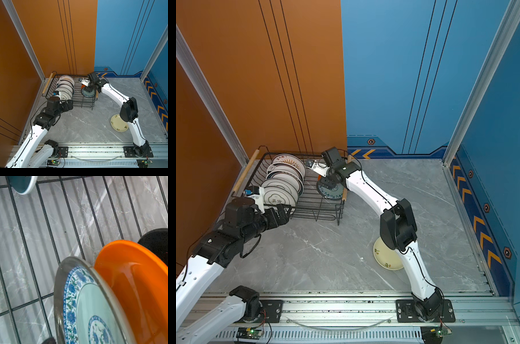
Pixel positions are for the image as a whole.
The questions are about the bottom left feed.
1. How far away from the viewer does the orange plate at pixel (153, 308) sit? Roughly is fine. Don't use digits.
sixteen centimetres
2. From the camera, how far is the spot at (3, 339)? Roughly is fine. Don't use digits.
twenty-five centimetres
3. Estimate depth: the spot at (147, 185). Roughly is fine. Don't use digits.
thirty centimetres
4. Say how far the orange plate at pixel (153, 308) is from the spot at (105, 224). Roughly is fine. Don't use digits.
fifteen centimetres
5. Guess how far the spot at (105, 224) is from the lens. Roughly is fine. Don't use digits.
twenty-eight centimetres
